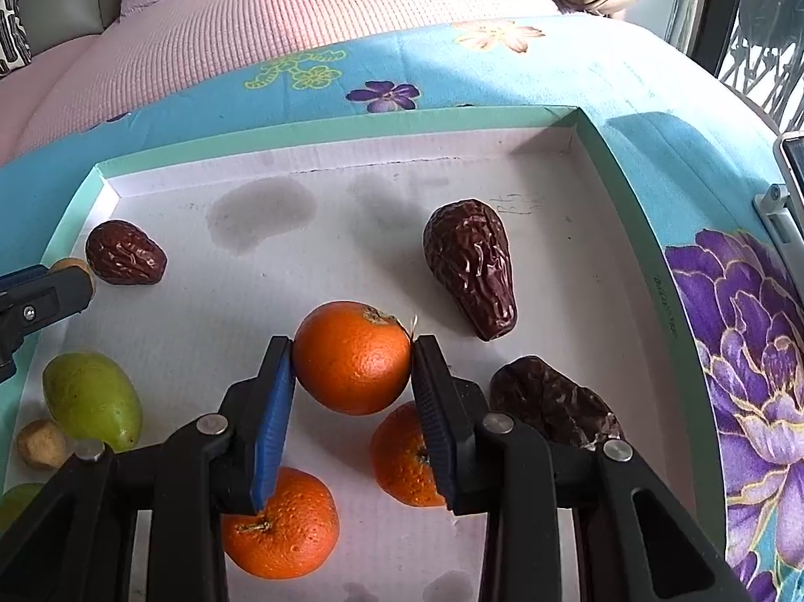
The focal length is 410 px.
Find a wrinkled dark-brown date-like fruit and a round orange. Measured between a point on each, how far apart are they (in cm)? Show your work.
Wrinkled dark-brown date-like fruit: at (467, 249), depth ≈ 14.5 cm
Round orange: at (293, 535), depth ≈ 9.3 cm
Offset in the image plane ≈ 9.9 cm
Depth offset = 14.5 - 9.3 = 5.2 cm
Total distance = √(offset in the image plane² + depth offset²) = √(9.9² + 5.2²) = 11.2 cm
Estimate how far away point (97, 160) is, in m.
0.28
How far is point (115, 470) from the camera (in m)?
0.06
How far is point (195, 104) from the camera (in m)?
0.30
